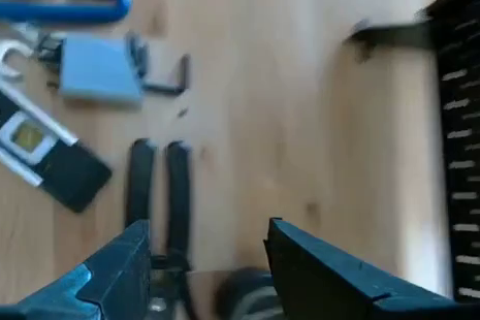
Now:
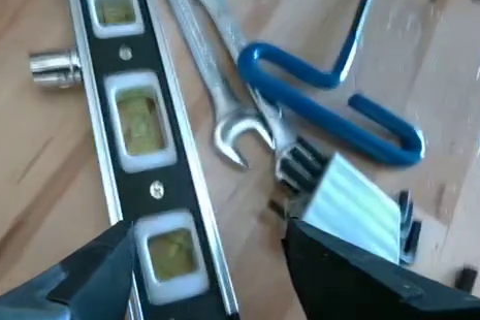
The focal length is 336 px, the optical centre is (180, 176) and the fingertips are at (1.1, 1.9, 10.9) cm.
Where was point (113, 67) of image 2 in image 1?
out of view
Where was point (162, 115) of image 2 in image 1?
out of view
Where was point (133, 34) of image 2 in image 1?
out of view
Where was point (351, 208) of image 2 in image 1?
[92, 61]
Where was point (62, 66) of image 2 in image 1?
out of view
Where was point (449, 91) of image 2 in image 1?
out of view
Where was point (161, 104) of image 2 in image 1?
out of view
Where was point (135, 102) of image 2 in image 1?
out of view
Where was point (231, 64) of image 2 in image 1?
out of view
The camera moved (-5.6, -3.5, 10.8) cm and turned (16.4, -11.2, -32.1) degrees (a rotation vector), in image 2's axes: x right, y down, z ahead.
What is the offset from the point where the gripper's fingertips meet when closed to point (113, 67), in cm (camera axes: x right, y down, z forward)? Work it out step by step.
Match in image 1: out of view, so can't triangulate
Depth by eye ≈ 14.6 cm
Right of the camera = (x - centre x) × depth / focal length = (113 - 180) × 14.6 / 336 = -2.9 cm
Down from the camera = (y - centre y) × depth / focal length = (67 - 176) × 14.6 / 336 = -4.7 cm
From the fingertips = (right, down, depth) - fingertips = (-2.9, -4.7, 14.6) - (1.1, 1.9, 10.9) = (-4.0, -6.6, 3.7) cm
Is that point where the fingertips would close? no
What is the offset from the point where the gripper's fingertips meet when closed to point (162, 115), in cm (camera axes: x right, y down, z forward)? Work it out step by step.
Match in image 1: out of view, so can't triangulate
Depth by eye ≈ 14.3 cm
Right of the camera = (x - centre x) × depth / focal length = (162 - 180) × 14.3 / 336 = -0.8 cm
Down from the camera = (y - centre y) × depth / focal length = (115 - 176) × 14.3 / 336 = -2.6 cm
From the fingertips = (right, down, depth) - fingertips = (-0.8, -2.6, 14.3) - (1.1, 1.9, 10.9) = (-1.9, -4.5, 3.4) cm
Is that point where the fingertips would close? no
